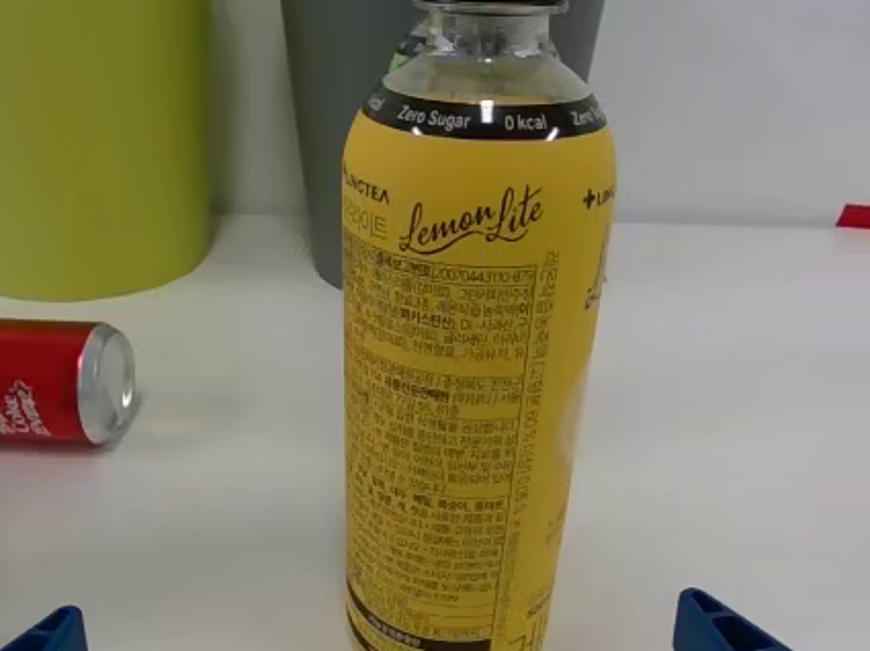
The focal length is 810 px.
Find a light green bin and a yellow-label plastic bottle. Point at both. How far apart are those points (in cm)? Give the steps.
Light green bin: pixel (60, 70), depth ≈ 41.8 cm
Yellow-label plastic bottle: pixel (477, 346), depth ≈ 17.6 cm
Offset in the image plane ≈ 24.7 cm
Depth offset = 41.8 - 17.6 = 24.2 cm
Total distance = √(offset in the image plane² + depth offset²) = √(24.7² + 24.2²) = 34.6 cm
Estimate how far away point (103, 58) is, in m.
0.425
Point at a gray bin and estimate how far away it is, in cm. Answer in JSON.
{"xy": [332, 39], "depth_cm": 41.9}
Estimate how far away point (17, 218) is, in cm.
45.9
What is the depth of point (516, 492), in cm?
19.9
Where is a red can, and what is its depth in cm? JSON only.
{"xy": [7, 383], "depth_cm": 32.7}
